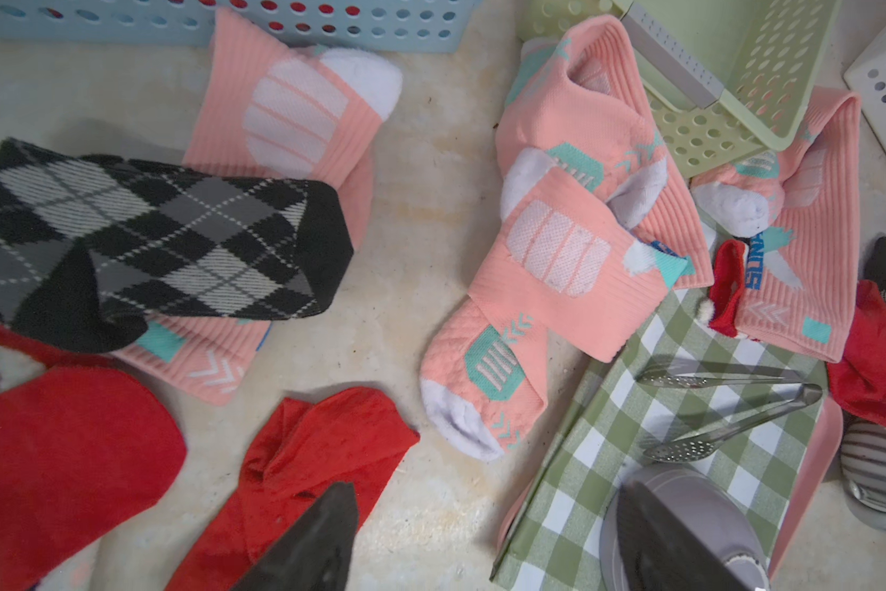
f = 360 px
Query: For the fingers to point straight at the pink sock seen at x=284, y=106, how much horizontal and vertical travel is needed?
Result: Adjust 10.1 cm left and 8.4 cm up.
Query: left or right for the black-and-grey argyle sock seen at x=147, y=229
Result: From what I can see, left.
Query: The pink sock seen at x=284, y=106 — how far ahead of the fingertips along the approach axis?
Result: Roughly 14.8 cm.
Query: How far should I advance the hand so its fingertips are level with the black-and-grey argyle sock seen at x=147, y=229?
Result: The black-and-grey argyle sock seen at x=147, y=229 is 11.1 cm ahead.
